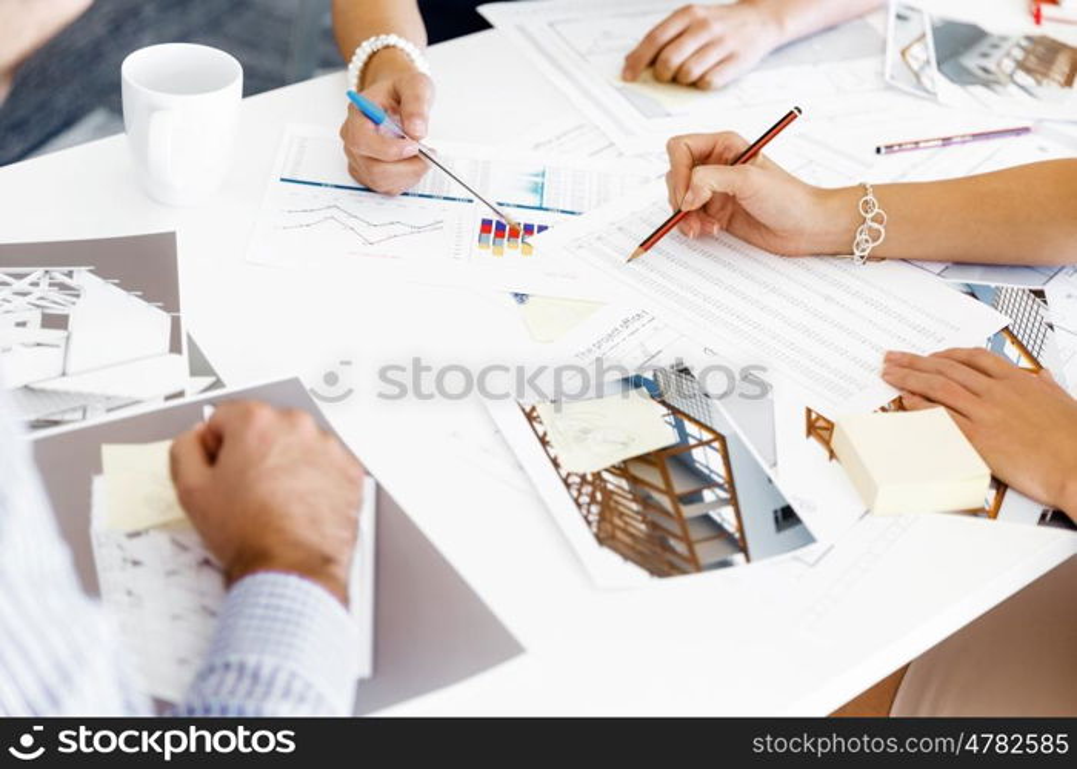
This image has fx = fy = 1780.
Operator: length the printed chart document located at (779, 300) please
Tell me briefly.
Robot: around 11.6 inches
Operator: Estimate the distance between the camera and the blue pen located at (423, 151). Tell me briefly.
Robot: Around 48.1 inches.
